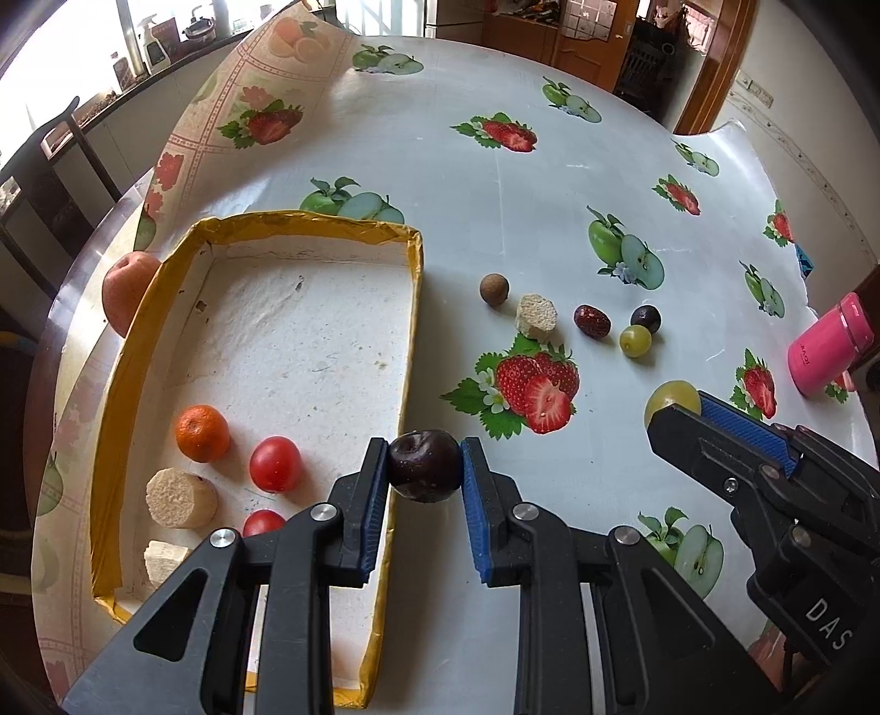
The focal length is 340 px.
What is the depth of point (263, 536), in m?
0.074
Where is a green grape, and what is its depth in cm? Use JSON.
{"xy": [636, 340], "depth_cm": 21.4}
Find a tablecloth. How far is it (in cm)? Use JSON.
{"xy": [495, 209], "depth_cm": 26.4}
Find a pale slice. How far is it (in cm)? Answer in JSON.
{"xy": [536, 324], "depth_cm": 21.8}
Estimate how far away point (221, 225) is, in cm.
21.3
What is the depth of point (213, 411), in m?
0.175
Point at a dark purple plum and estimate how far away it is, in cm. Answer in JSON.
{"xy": [423, 467], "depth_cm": 11.0}
